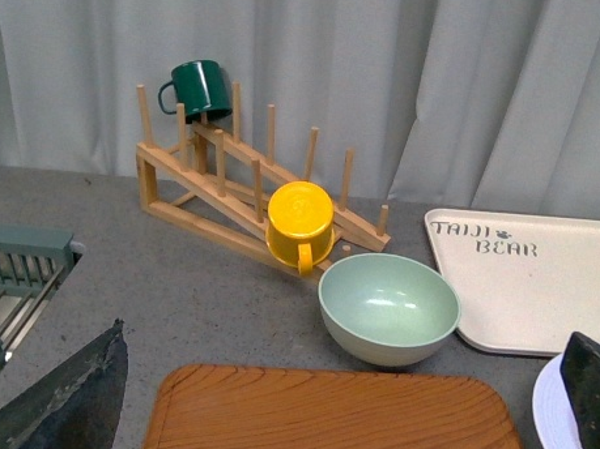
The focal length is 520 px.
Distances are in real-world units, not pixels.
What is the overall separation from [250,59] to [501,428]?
0.534 m

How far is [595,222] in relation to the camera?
765 mm

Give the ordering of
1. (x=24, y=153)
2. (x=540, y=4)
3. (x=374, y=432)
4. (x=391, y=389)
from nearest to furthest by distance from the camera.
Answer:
1. (x=374, y=432)
2. (x=391, y=389)
3. (x=540, y=4)
4. (x=24, y=153)

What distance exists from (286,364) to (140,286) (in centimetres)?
19.9

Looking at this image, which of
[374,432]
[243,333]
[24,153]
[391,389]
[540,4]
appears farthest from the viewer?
[24,153]

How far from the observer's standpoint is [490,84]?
711 millimetres

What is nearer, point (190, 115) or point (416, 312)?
point (416, 312)

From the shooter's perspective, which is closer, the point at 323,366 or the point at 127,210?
the point at 323,366

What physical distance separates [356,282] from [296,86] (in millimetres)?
306

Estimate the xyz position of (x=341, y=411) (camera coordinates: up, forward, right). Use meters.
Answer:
(-0.159, 0.435, 0.035)

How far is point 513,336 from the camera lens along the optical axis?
0.547m

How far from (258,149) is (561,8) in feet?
1.375

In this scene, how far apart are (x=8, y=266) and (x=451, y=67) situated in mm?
624

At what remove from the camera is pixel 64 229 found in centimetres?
67.7

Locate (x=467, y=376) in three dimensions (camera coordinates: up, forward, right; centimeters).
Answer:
(-14.2, 48.1, 15.6)

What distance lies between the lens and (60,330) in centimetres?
51.3

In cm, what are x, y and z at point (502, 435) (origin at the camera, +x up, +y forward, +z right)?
(-17.7, 42.8, 16.9)

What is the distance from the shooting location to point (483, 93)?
715 millimetres

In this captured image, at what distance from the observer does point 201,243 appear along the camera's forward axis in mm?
666

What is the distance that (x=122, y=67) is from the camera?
0.723 m

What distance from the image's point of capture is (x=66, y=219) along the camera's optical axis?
0.696 m

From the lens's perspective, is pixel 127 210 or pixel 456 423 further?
pixel 127 210

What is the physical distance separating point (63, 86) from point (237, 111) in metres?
0.255
